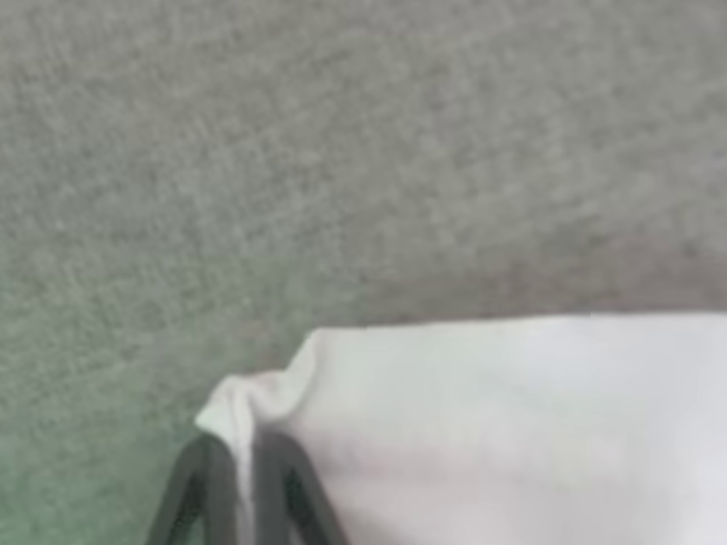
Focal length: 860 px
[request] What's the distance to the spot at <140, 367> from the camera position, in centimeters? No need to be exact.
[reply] approximately 10 cm
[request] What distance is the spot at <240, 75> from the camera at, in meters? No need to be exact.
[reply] approximately 0.11 m
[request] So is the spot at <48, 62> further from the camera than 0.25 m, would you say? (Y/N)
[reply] N
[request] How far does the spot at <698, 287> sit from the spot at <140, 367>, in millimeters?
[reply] approximately 70 mm
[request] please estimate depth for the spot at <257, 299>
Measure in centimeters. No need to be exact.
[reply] approximately 11 cm
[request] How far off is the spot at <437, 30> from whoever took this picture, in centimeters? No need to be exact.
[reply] approximately 11 cm
